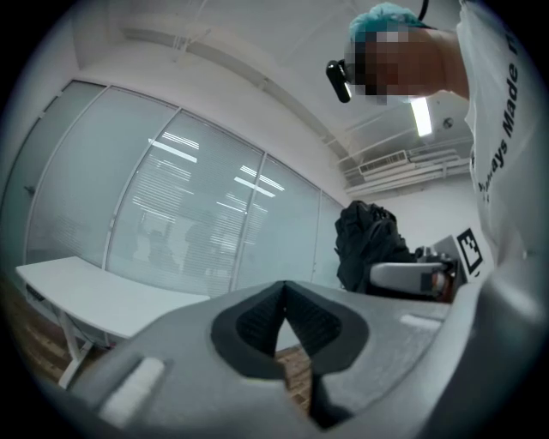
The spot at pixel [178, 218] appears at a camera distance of 4 ft.
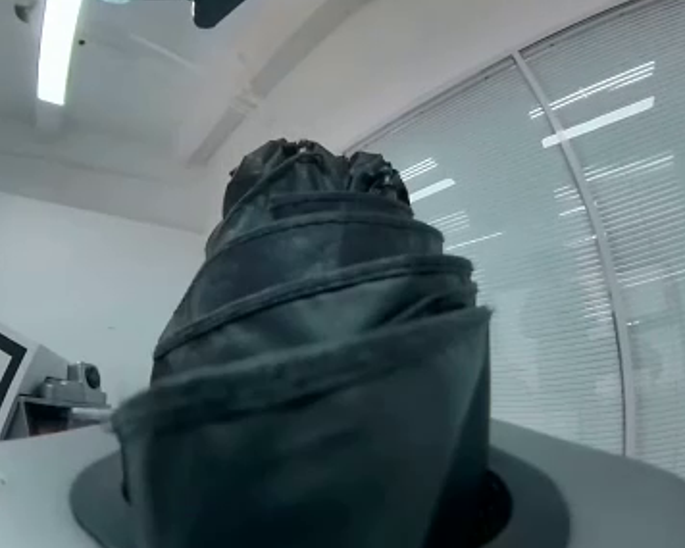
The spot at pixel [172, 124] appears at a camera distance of 9 ft.
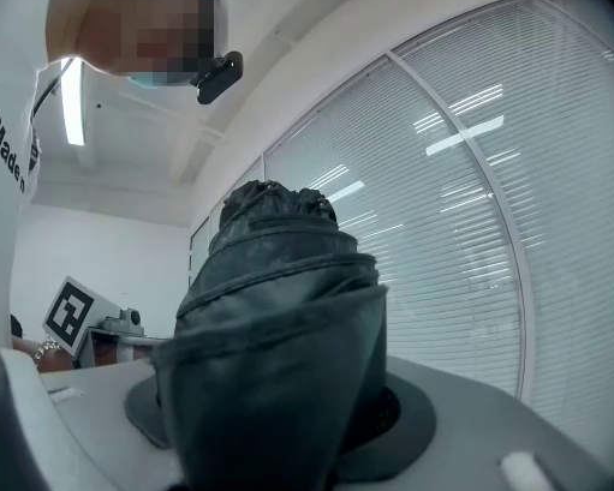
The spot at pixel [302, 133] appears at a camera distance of 4 ft.
